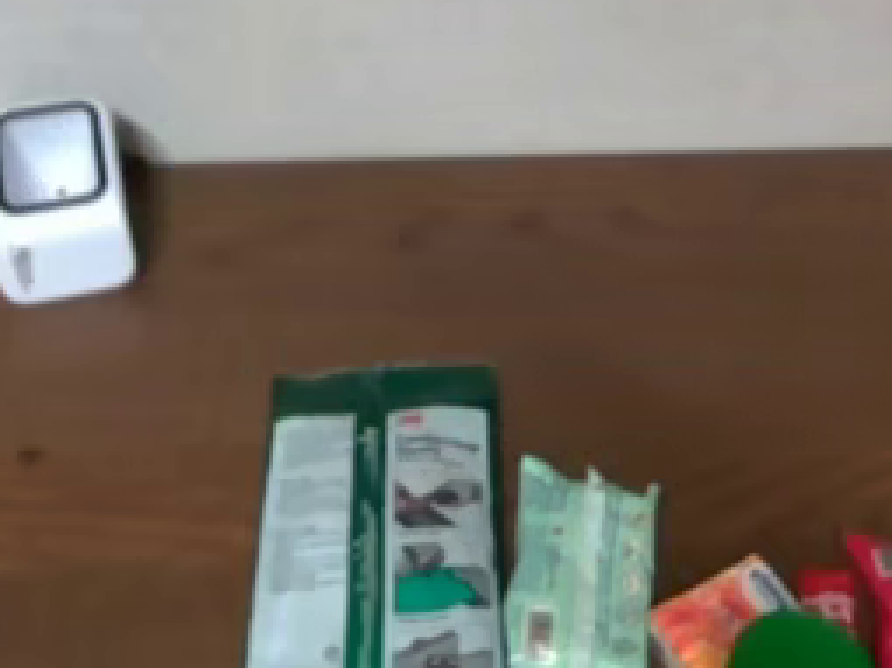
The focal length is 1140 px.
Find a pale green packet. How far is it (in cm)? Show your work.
Position in the image: (575, 603)
Edges: (512, 584), (652, 584)
Size in the image = 652 − 512 = 140 px
Real size ≈ 7.6 cm
Depth = focal length × real size / size in the image = 1140 × 7.6 / 140 = 61.9 cm
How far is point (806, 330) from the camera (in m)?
0.775
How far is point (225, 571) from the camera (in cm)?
62.4
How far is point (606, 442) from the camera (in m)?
0.699
